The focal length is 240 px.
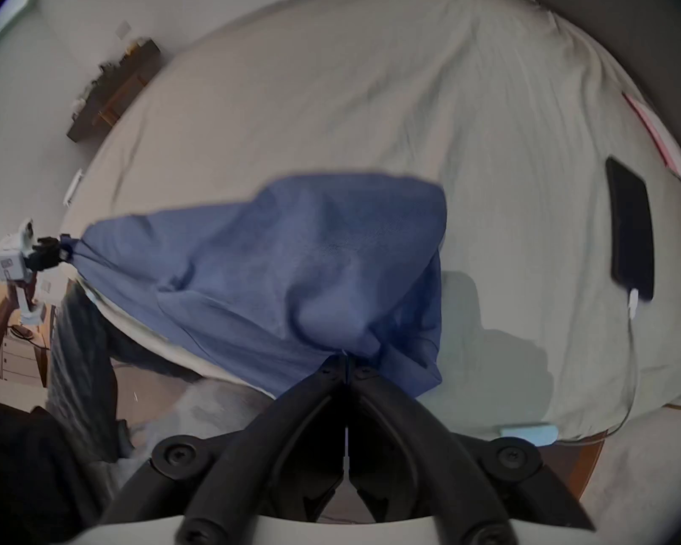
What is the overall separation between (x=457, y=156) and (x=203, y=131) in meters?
0.391

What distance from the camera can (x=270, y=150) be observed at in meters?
0.255

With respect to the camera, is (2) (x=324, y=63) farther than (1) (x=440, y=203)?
Yes

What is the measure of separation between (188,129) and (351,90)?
31.8cm

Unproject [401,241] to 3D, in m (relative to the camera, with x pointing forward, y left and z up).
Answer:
(0.142, -0.037, 0.019)

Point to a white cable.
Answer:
[631, 305]

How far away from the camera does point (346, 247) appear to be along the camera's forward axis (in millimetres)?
135

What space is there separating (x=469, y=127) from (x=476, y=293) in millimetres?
180

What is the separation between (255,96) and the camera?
1.023 ft

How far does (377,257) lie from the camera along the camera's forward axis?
0.135m

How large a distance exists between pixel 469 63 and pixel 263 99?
0.327 meters

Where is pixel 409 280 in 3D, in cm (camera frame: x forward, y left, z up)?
(13.7, -4.1, -0.5)

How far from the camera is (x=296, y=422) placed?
64mm

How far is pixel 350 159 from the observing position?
223mm

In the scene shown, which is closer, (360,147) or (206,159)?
(360,147)

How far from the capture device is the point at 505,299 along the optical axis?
0.158m

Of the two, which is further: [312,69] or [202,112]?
[202,112]

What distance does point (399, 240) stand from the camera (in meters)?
0.142
